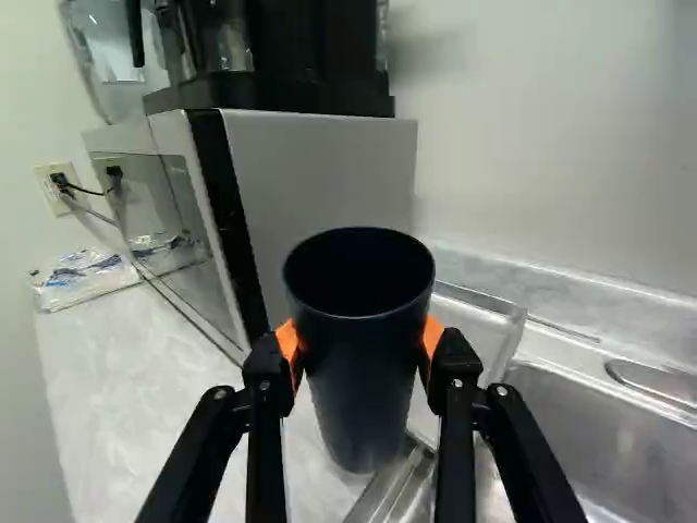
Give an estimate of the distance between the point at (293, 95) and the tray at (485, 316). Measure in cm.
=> It's about 45.9 centimeters.
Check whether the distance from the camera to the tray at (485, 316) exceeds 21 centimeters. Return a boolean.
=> True
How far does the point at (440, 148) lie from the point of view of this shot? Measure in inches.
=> Close to 19.8 inches.
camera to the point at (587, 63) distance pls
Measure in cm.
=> Looks like 34.3 centimeters.
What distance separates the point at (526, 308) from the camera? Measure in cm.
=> It's about 48.4 centimeters away.
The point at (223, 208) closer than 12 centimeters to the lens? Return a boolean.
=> False
